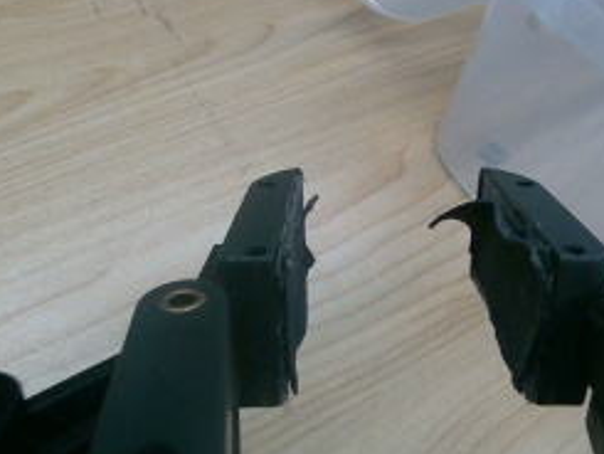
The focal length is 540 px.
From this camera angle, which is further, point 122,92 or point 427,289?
point 122,92

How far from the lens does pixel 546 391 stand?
82 mm

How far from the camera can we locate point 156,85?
9.73 inches

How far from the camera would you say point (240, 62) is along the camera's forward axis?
259 millimetres

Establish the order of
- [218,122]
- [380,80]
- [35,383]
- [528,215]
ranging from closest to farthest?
[528,215] < [35,383] < [218,122] < [380,80]

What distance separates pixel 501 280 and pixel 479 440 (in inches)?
4.24

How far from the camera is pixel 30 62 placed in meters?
0.246

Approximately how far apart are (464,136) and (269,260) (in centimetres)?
16.2

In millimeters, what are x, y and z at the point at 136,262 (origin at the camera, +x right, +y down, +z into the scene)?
(-59, 13, 201)

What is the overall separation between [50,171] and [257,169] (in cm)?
8.0

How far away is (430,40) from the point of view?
281 millimetres

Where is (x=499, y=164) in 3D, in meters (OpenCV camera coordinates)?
(0.079, -0.025, 0.208)

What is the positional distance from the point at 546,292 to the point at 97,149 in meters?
0.195

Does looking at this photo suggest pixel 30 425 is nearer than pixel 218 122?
Yes

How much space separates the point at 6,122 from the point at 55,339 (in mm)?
99

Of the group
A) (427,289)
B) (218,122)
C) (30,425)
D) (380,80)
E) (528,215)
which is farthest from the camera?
(380,80)

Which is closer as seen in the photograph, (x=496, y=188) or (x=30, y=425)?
(x=30, y=425)

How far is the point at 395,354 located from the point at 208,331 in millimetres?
133

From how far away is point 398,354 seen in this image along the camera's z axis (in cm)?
19.1

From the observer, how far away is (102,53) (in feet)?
0.832

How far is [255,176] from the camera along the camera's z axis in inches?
8.88

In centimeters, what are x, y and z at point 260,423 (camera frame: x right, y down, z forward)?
(-1.3, 6.3, 17.5)

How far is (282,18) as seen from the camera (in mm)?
279
